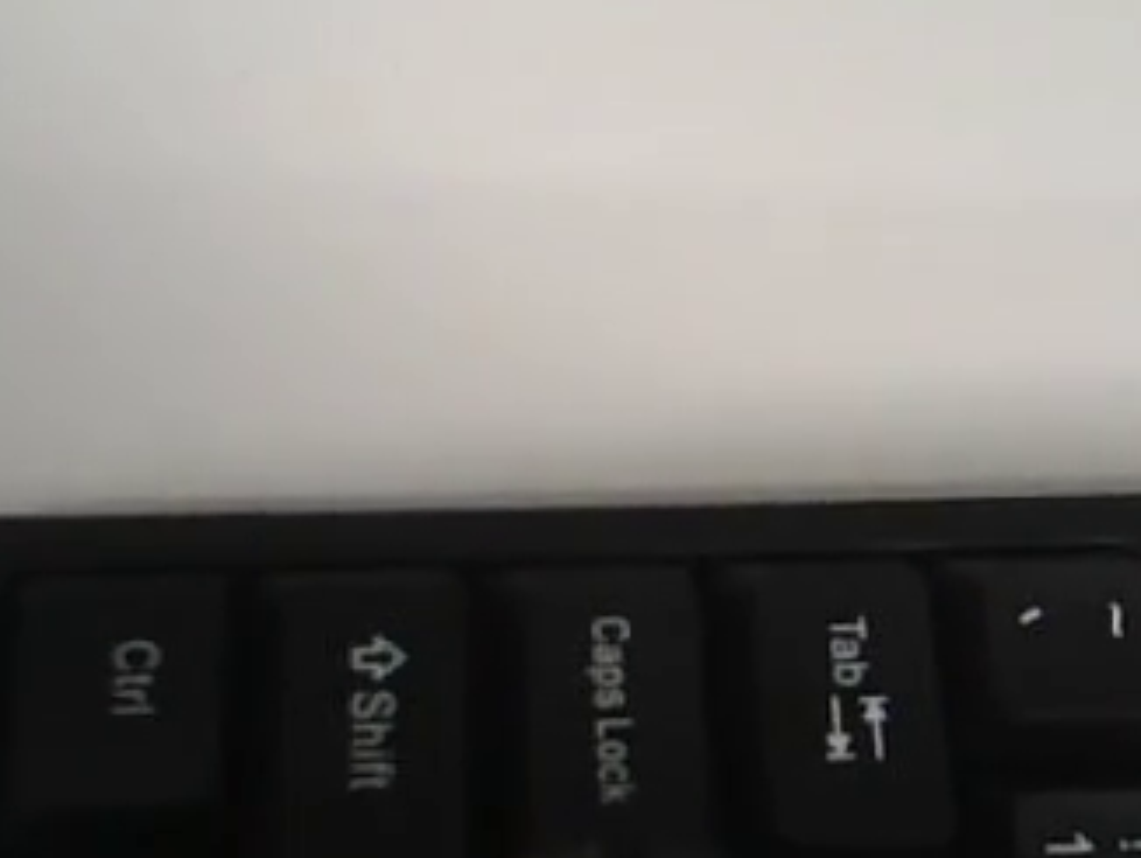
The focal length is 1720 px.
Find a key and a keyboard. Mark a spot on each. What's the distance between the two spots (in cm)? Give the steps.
Key: at (117, 656), depth ≈ 13.5 cm
Keyboard: at (1135, 810), depth ≈ 13.4 cm
Offset across the image ≈ 8.0 cm
Depth offset = 13.5 − 13.4 = 0.1 cm
Straight-line distance = √(offset across the image² + depth offset²) = √(8.0² + 0.1²) = 8.0 cm
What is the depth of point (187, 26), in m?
0.18
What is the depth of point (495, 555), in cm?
14.2
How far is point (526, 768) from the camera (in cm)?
13.2
